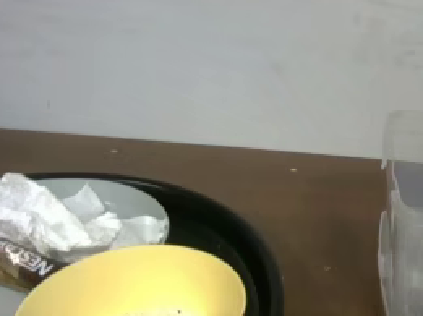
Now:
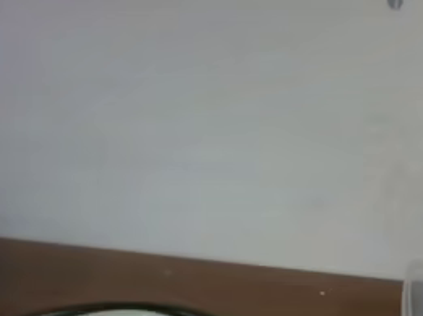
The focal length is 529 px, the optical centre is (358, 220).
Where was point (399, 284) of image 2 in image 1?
[378, 160]
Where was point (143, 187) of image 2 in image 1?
[83, 54]
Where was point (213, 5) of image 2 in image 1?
out of view
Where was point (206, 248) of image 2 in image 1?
[162, 126]
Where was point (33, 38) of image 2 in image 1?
out of view
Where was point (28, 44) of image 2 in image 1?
out of view
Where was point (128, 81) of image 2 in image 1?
out of view
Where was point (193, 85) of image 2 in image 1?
out of view
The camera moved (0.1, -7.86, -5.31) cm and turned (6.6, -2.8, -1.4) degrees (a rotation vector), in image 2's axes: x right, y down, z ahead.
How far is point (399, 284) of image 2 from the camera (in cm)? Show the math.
Match in image 1: (378, 160)
Lens distortion: small
Corrected for the turn = (378, 160) rotated by (-6.6, 2.8, 1.4) degrees = (404, 222)
Disparity in y = 222 - 284 = -62 px
Pixels from centre = 222 - 220 = 2 px
Depth = (focal length * move down - pixels from centre * move ahead) / disparity = (529 * (-7.86) - 2 * (-5.31)) / (-62) = (-4157.94 - (-10.62)) / (-62) = -4147.32 / (-62) = 66.9 cm
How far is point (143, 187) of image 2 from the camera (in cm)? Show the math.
Match in image 1: (83, 54)
Lens distortion: small
Corrected for the turn = (83, 54) rotated by (-6.6, 2.8, 1.4) degrees = (126, 116)
Disparity in y = 116 - 187 = -71 px
Pixels from centre = 116 - 220 = -104 px
Depth = (focal length * move down - pixels from centre * move ahead) / disparity = (529 * (-7.86) - (-104) * (-5.31)) / (-71) = (-4157.94 - 552.24) / (-71) = -4710.18 / (-71) = 66.3 cm
